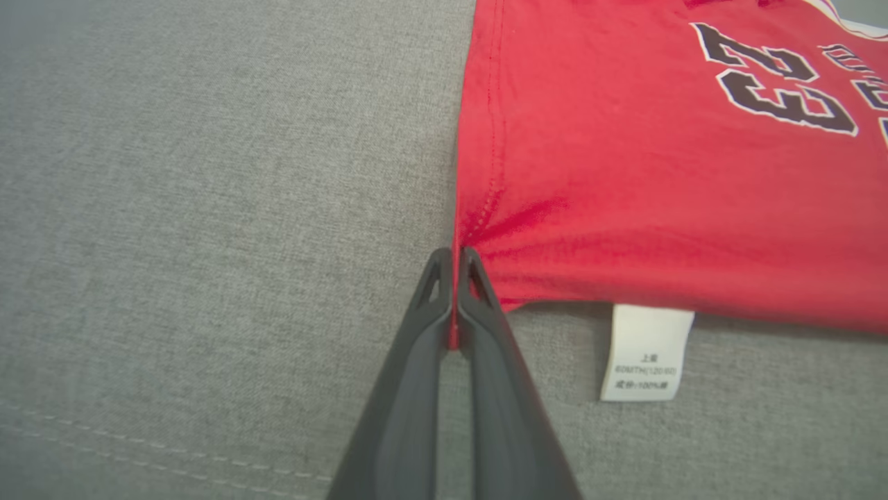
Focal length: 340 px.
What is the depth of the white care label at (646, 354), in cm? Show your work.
Real span: about 3.1 cm
Edges: (640, 401), (654, 307)
Span in the image = sqrt((654 - 640)^2 + (401 - 307)^2) = 95 px
Depth = focal length * real span / span in the image = 340 * 3.1 / 95 = 11.1 cm
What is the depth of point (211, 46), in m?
0.167
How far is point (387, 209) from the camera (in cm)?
12.7
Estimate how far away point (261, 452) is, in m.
0.093
